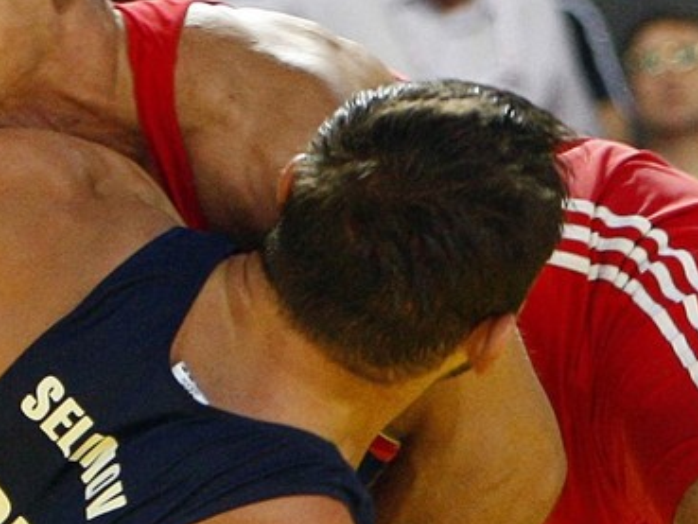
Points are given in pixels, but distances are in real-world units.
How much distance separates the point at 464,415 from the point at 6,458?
0.60 m

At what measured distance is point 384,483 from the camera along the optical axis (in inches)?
221

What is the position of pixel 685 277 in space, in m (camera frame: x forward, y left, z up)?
(6.43, -0.32, -0.01)

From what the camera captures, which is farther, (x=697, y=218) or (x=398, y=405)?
(x=697, y=218)

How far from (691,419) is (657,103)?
658 centimetres

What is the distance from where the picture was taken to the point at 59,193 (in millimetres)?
5221

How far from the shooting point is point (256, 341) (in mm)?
4990

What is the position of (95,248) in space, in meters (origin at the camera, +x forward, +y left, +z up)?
(5.11, 0.19, 0.01)

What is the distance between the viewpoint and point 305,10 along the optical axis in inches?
533

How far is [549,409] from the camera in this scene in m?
5.68

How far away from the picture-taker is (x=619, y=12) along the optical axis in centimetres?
1421

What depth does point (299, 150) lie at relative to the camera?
220 inches

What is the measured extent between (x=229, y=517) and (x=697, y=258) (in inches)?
71.1

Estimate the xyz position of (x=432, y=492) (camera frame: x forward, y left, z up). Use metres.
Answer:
(5.48, -0.07, -0.19)

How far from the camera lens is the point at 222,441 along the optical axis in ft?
15.9

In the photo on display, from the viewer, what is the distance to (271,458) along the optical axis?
15.9ft

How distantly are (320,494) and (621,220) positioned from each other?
5.80ft

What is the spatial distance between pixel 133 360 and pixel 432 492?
1.97 feet

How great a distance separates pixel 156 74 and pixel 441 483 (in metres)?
0.54

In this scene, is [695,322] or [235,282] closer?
[235,282]
